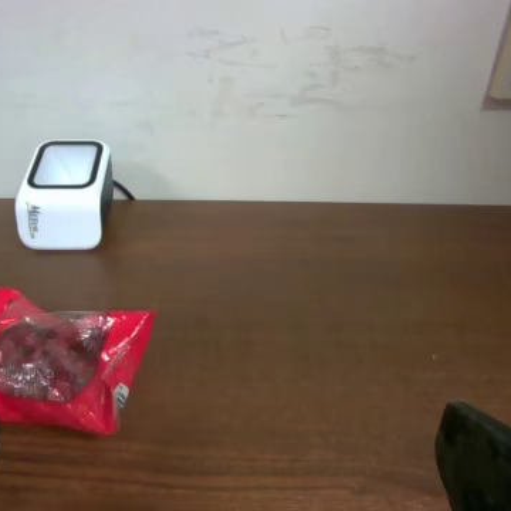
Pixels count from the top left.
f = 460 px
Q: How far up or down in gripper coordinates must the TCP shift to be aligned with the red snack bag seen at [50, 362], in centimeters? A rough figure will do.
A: down by 11
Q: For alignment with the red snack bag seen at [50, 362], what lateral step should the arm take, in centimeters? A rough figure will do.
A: left by 10
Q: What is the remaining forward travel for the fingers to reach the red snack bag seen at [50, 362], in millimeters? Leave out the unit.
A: 163
